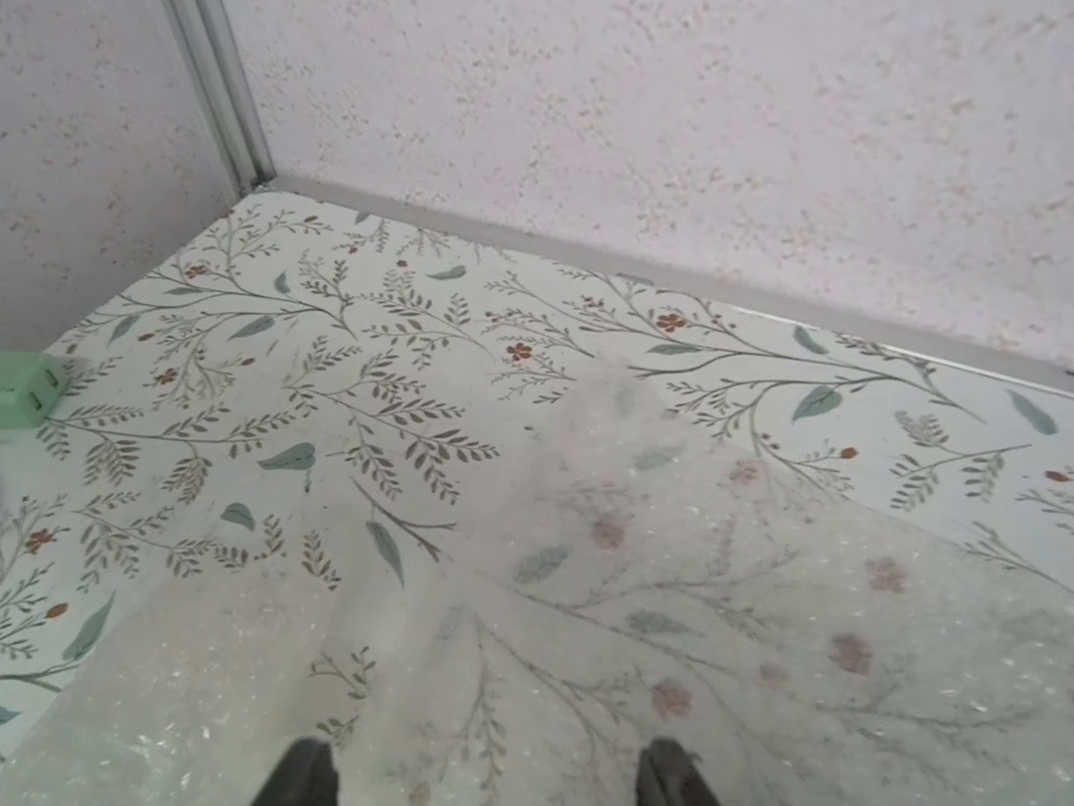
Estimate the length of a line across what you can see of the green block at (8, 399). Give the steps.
True size ≈ 4.5 cm
Edges: (8, 351), (8, 430)
Size in the image = 430 - 351 = 79 px
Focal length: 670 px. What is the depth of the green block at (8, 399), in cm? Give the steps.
Distance = focal length * true size / size in the image = 670 * 4.5 / 79 = 38.2 cm
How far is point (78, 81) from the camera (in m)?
0.486
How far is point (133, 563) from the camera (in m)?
0.331
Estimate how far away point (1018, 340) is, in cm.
38.3
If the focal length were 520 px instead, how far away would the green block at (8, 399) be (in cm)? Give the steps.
Distance = focal length * true size / size in the image = 520 * 4.5 / 79 = 29.6 cm
